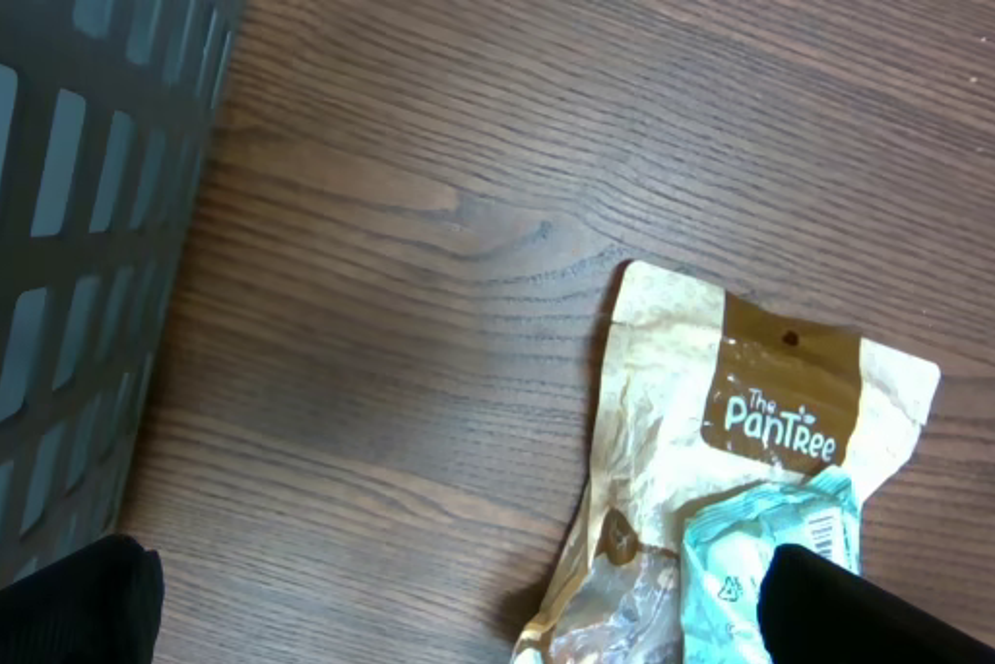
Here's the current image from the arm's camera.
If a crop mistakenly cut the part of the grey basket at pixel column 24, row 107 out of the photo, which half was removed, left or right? left
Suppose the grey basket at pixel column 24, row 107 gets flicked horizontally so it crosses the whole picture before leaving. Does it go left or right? right
